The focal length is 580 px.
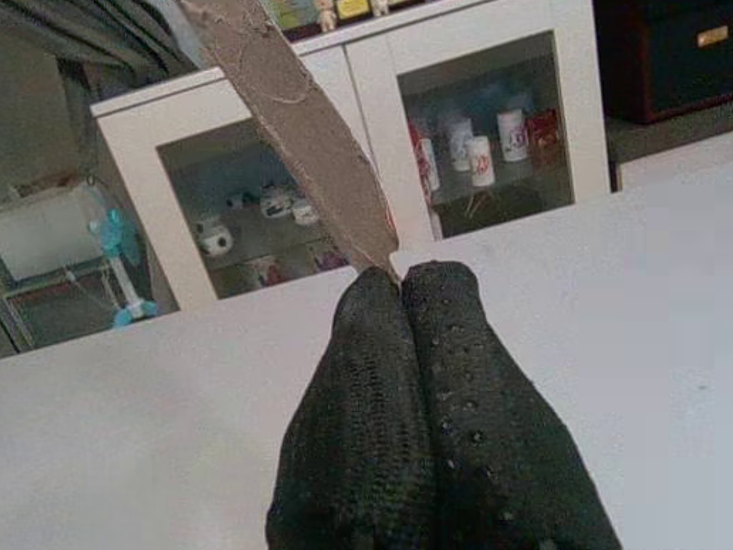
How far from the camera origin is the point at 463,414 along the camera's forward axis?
6.4 centimetres

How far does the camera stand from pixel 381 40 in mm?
795

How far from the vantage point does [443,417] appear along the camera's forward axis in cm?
6.4

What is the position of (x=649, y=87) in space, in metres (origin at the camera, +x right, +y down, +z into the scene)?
(0.439, -0.291, 0.891)

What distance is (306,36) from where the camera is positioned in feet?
3.104

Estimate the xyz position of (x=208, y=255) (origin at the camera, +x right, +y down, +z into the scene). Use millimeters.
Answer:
(-249, -31, 905)

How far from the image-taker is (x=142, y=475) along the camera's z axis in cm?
34.2

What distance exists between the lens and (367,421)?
0.063 metres

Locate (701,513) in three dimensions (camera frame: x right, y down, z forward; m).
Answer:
(0.131, 0.093, 0.231)

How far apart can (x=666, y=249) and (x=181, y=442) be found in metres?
0.348

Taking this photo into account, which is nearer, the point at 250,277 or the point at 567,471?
the point at 567,471

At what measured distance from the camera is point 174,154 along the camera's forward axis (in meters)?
0.831

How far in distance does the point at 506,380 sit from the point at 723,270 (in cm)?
36.4

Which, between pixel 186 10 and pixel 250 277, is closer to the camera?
pixel 186 10

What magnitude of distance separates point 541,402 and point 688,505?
21.3 centimetres

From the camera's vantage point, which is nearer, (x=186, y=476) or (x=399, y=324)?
(x=399, y=324)

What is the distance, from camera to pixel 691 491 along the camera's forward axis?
24.1 centimetres

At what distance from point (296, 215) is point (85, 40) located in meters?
0.460

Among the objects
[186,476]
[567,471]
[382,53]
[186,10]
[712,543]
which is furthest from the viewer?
[382,53]

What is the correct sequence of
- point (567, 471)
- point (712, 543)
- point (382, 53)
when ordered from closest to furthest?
1. point (567, 471)
2. point (712, 543)
3. point (382, 53)

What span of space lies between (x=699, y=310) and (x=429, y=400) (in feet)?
1.080

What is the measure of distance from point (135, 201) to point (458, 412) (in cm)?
84.9

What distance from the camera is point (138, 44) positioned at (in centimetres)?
96.4
